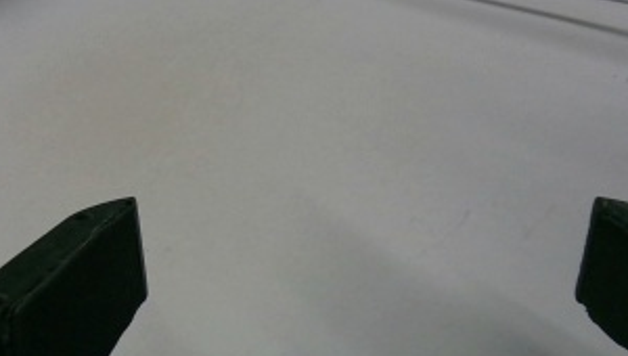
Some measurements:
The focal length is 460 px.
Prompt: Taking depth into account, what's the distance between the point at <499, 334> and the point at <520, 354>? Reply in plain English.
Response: About 7 millimeters.

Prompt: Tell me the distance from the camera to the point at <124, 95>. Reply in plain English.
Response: Roughly 242 millimeters.

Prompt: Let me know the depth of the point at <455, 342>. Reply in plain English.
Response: Maybe 124 millimeters.

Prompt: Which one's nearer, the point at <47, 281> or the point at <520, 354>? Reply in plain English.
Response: The point at <47, 281>, I think.

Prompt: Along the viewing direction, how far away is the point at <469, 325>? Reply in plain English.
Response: The depth is 125 millimeters.

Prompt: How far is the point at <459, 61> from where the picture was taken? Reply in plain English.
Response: It's roughly 192 millimeters from the lens.

